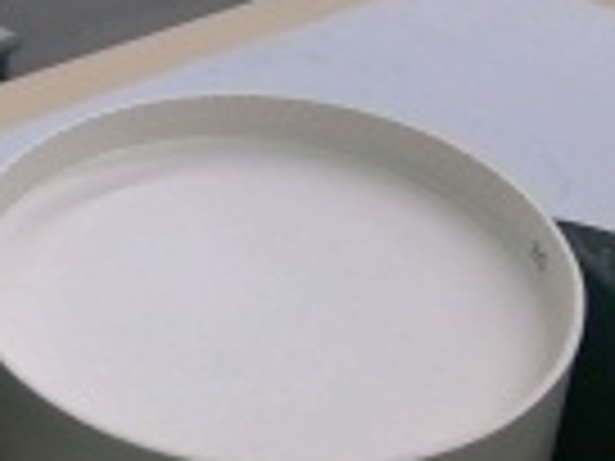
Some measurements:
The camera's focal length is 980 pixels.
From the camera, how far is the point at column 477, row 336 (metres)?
0.087 metres
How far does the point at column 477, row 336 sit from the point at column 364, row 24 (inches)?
21.0 inches
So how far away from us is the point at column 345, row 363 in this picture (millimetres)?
83 millimetres
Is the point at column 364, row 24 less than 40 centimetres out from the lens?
nope
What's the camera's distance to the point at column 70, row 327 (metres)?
0.081 metres
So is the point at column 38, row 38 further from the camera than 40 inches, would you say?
yep
